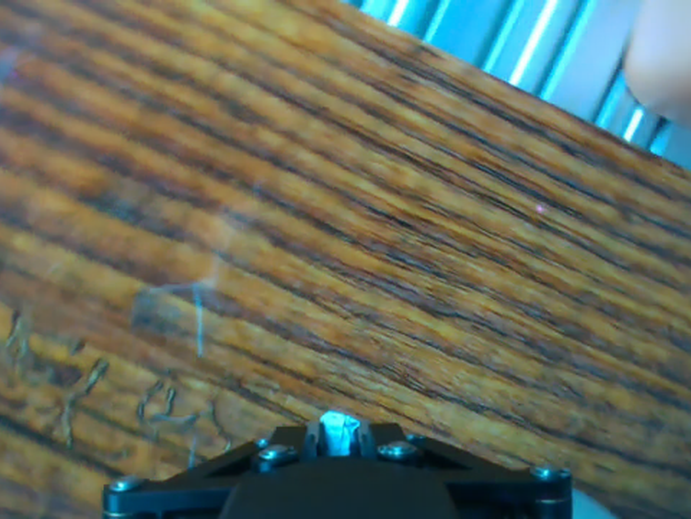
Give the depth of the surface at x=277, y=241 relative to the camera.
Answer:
Roughly 375 mm from the viewpoint.
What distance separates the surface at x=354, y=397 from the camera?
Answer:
Roughly 390 mm from the viewpoint.
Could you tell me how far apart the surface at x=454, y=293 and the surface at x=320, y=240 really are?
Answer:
Roughly 87 mm.
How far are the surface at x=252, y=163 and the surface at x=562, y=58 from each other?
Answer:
~194 mm
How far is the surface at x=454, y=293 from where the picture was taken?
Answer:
Its depth is about 391 mm.
